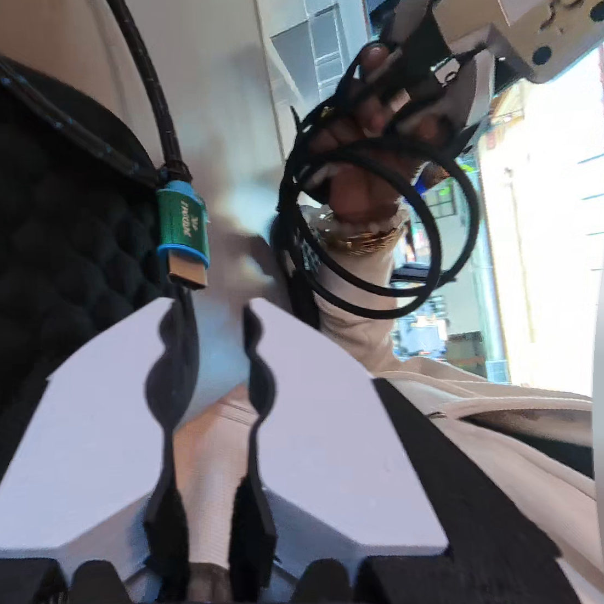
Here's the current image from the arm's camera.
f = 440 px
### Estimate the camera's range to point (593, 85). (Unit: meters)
5.50 meters

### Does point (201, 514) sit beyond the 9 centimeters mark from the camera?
Yes

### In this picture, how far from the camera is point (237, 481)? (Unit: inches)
9 inches

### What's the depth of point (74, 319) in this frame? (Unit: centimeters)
11 centimeters

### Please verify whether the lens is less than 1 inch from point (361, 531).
No

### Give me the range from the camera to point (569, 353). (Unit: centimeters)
550 centimeters

